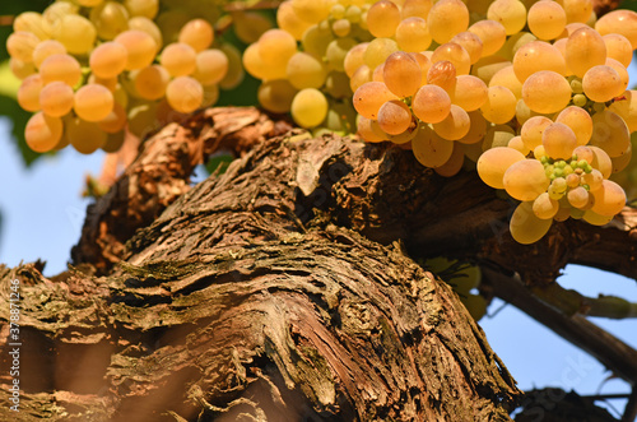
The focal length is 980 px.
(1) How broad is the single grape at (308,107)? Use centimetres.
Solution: 1.5 centimetres.
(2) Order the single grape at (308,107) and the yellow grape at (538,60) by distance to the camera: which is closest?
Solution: The yellow grape.
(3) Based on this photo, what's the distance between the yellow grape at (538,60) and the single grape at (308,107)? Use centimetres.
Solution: 9.5 centimetres.
